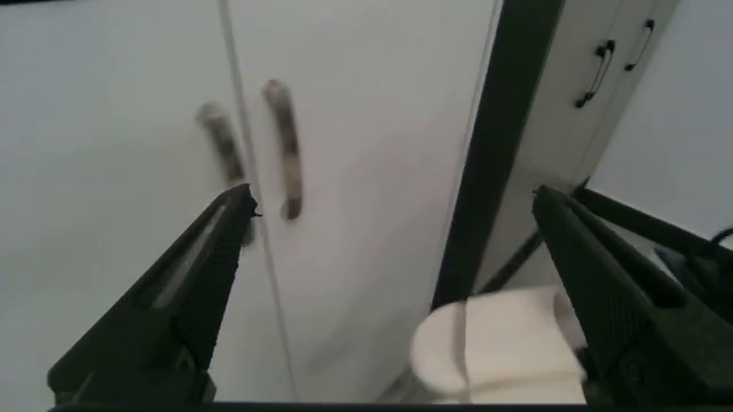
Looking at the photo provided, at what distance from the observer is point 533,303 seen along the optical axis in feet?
1.155
